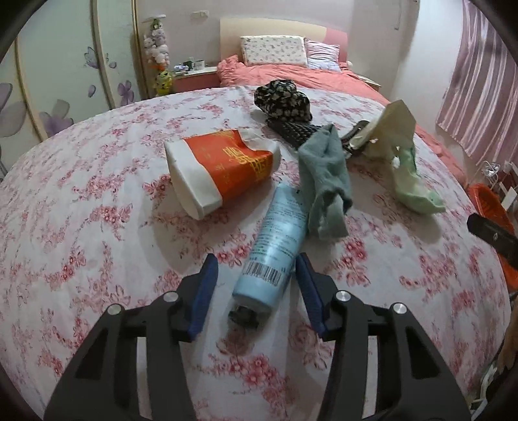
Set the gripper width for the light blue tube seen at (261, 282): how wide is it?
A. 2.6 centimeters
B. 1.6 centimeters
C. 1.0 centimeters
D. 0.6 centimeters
A
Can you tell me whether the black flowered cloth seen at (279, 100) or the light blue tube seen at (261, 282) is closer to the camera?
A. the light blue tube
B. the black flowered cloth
A
